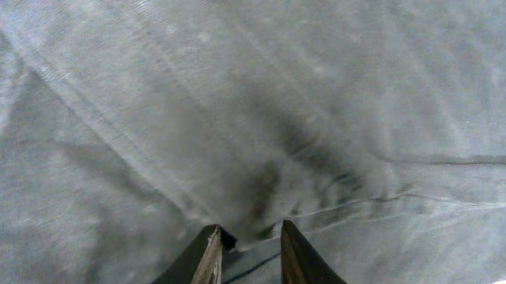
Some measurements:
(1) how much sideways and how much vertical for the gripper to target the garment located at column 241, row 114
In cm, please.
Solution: Just 0.4 cm to the left and 3.6 cm up.
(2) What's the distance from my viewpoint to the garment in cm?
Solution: That's 10.5 cm.
